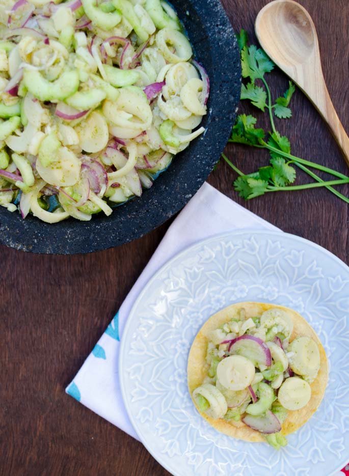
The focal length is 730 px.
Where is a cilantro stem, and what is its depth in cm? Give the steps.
Location: (302, 161)
Opposite edges: (256, 145), (347, 178)
Span in the image = sqrt((347 - 256)**2 + (178 - 145)**2) = 97 px
True span ~ 9.4 cm
Distance = focal length * true span / span in the image = 730 * 9.4 / 97 = 70.7 cm
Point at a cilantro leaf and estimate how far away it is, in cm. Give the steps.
Location: (255, 63)
Opposite edges: (246, 46), (262, 78)
Span in the image = sqrt((262 - 246)**2 + (78 - 46)**2) = 36 px
True span ~ 3.4 cm
Distance = focal length * true span / span in the image = 730 * 3.4 / 36 = 68.9 cm
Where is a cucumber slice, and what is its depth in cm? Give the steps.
Location: (52, 87)
Opposite edges: (24, 84), (78, 86)
Span in the image = sqrt((78 - 24)**2 + (86 - 84)**2) = 54 px
True span ~ 4.3 cm
Distance = focal length * true span / span in the image = 730 * 4.3 / 54 = 58.1 cm
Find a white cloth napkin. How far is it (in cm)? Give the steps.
Location: (176, 240)
Opposite edges: (84, 403), (222, 195)
Span in the image = sqrt((222 - 84)**2 + (403 - 195)**2) = 250 px
True span ~ 24.2 cm
Distance = focal length * true span / span in the image = 730 * 24.2 / 250 = 70.7 cm
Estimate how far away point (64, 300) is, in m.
0.727
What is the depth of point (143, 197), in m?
0.642
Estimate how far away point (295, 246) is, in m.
0.696
